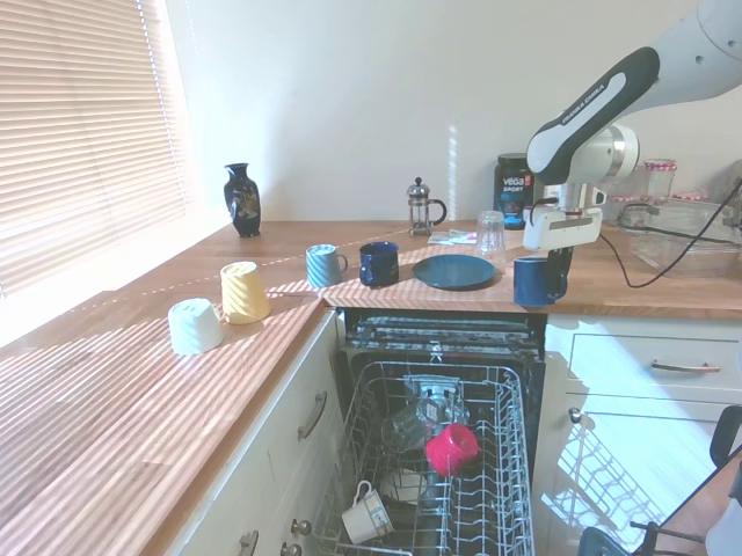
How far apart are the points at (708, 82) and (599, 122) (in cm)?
12.5
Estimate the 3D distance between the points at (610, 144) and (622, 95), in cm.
14.2
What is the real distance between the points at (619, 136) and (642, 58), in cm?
17.7
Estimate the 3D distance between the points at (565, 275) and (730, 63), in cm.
46.4
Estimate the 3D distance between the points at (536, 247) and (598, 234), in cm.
19.0
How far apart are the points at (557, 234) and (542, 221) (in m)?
0.06
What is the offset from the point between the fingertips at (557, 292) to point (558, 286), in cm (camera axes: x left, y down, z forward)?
0.5, -1.2, -1.8
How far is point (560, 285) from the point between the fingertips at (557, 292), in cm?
2.3
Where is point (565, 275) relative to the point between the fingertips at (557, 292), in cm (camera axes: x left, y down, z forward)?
-0.9, -3.5, -1.7
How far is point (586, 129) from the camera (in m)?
0.66
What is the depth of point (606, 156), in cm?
73.0
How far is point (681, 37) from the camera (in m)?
0.55
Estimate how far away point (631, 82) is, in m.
0.59
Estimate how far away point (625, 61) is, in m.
0.60
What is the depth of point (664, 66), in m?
0.56
